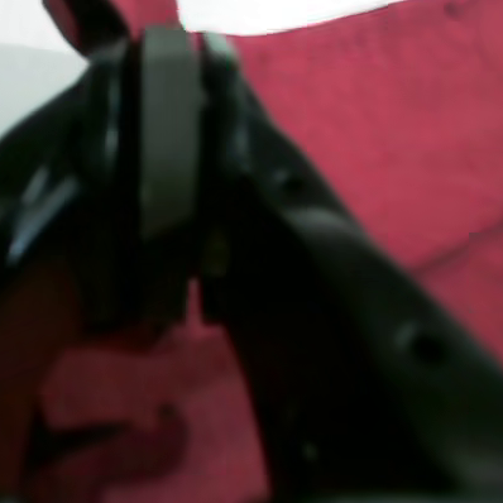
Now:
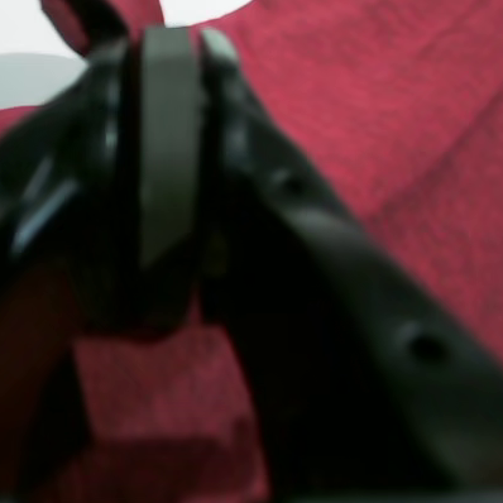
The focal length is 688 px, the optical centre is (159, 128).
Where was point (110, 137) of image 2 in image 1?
on the gripper
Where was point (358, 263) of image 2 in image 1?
on the gripper
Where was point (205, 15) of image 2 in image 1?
hidden
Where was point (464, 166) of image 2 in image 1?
out of view
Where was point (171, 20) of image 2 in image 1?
hidden
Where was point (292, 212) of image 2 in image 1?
on the gripper
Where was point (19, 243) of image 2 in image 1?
on the gripper
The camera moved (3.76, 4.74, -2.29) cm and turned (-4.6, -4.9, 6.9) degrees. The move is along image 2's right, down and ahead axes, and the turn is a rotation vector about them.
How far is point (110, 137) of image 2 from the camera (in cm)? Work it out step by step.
In image 1: it moves with the camera, so can't triangulate
Estimated depth ~ 9.6 cm
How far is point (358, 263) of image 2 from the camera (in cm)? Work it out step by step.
In image 1: it moves with the camera, so can't triangulate
Estimated depth ~ 7.2 cm
